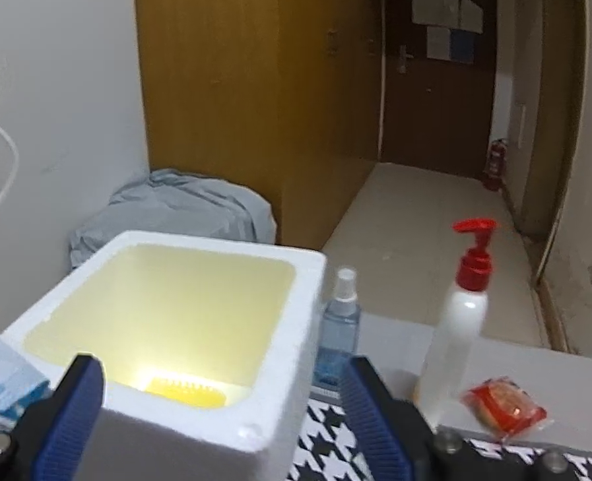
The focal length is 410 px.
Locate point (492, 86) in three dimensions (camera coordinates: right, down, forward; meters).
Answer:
(1.796, -1.341, 3.107)

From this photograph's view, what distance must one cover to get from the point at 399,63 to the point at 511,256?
201.9 cm

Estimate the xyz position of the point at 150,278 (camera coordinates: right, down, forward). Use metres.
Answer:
(-0.119, 0.031, 0.317)

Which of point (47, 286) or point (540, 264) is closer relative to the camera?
point (47, 286)

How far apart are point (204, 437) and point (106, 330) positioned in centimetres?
17.0

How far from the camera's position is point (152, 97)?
1445 mm

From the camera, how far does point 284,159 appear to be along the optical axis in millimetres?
1439

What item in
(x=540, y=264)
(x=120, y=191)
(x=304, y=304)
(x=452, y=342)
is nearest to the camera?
(x=304, y=304)

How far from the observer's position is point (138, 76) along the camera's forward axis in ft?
4.623

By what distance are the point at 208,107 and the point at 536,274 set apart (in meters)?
1.815

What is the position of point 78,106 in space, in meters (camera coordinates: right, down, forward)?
(-0.705, -0.461, 1.157)

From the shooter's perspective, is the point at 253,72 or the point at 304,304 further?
the point at 253,72

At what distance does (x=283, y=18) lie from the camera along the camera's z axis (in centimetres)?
119.8

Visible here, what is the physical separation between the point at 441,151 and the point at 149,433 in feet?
12.398

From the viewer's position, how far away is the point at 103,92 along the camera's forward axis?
1.249 metres

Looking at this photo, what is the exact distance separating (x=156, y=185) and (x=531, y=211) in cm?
237.5

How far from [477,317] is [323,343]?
146 millimetres

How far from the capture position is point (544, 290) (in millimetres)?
1776

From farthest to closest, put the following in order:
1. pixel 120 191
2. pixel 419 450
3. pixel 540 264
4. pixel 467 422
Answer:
pixel 540 264
pixel 120 191
pixel 467 422
pixel 419 450

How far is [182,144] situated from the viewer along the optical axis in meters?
1.493

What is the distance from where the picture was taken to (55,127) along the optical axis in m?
1.084

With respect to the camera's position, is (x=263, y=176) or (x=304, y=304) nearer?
(x=304, y=304)

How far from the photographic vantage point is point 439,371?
0.300 m
